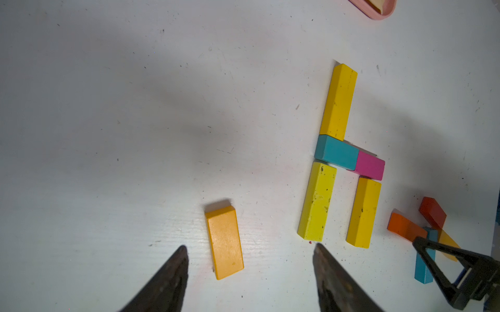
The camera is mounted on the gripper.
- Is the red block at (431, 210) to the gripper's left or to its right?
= right
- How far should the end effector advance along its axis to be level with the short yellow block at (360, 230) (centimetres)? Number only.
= 10.7
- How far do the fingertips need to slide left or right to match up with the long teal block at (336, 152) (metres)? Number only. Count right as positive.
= 0.109
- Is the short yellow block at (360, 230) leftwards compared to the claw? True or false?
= false
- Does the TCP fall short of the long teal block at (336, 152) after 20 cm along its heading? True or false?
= false
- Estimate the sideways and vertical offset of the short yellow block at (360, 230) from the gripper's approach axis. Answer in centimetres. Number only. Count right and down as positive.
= 15.3, 10.9
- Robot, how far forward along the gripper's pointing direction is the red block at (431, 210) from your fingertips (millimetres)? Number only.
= 168
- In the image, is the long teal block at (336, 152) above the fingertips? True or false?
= true
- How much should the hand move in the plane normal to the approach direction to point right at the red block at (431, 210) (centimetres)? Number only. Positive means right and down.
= 32.1, 13.5
